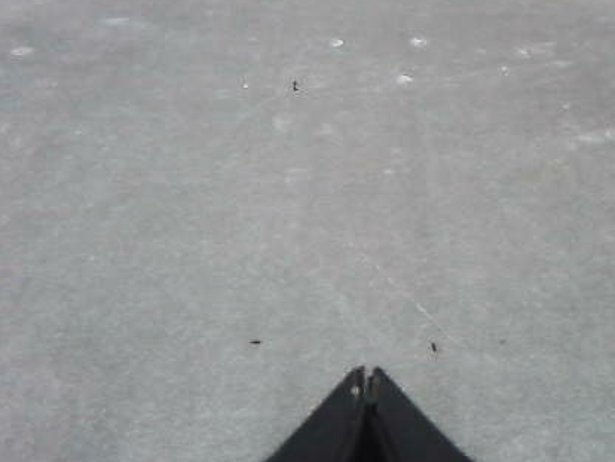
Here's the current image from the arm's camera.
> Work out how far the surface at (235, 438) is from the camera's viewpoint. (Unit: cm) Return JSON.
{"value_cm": 23.4}
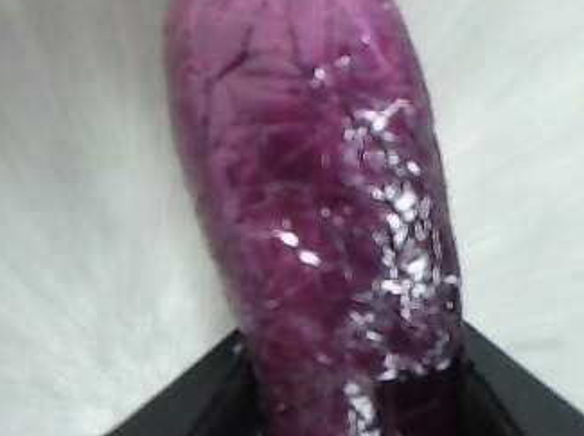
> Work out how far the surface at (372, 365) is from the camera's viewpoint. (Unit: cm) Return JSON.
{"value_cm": 10.5}
